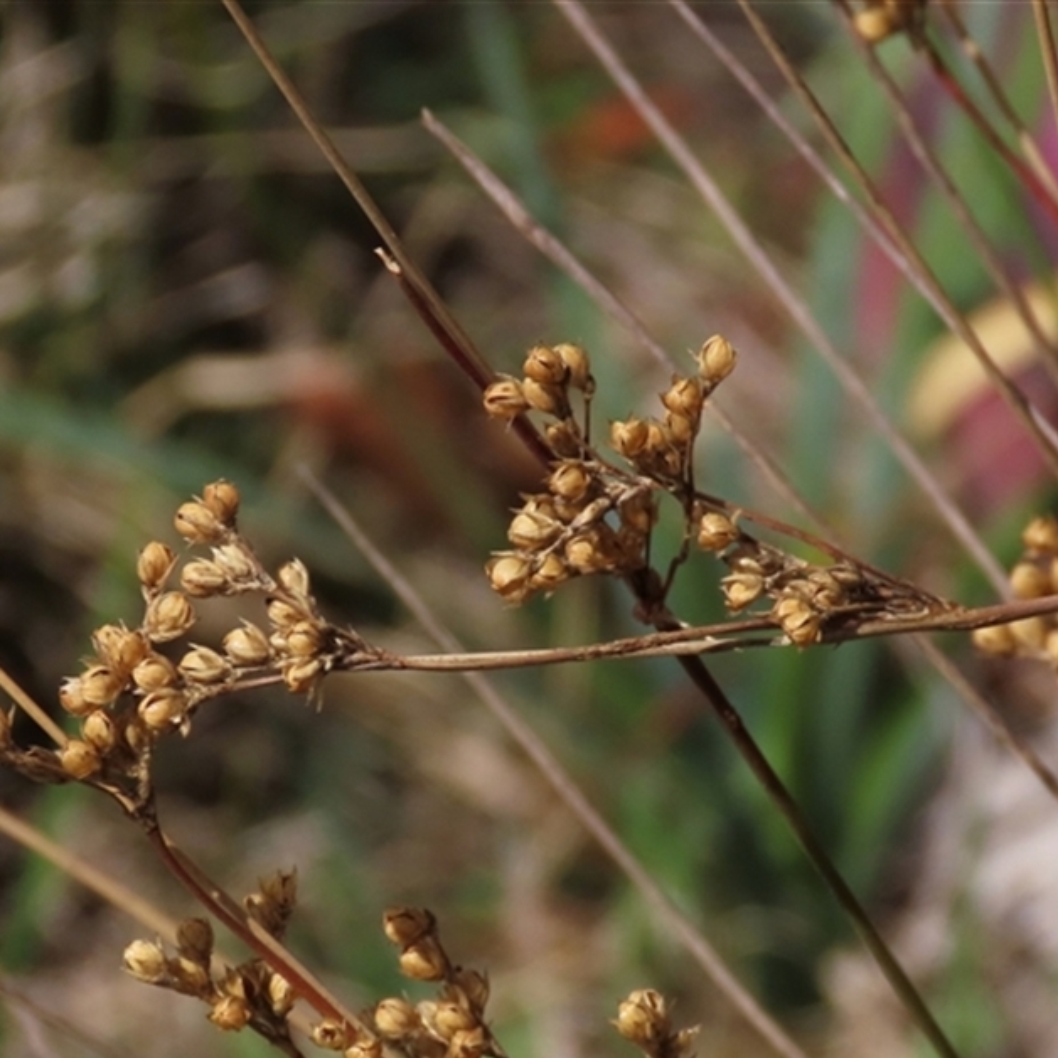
### Depth to the seed capsule cluster at (590, 482), please.
~17.4cm

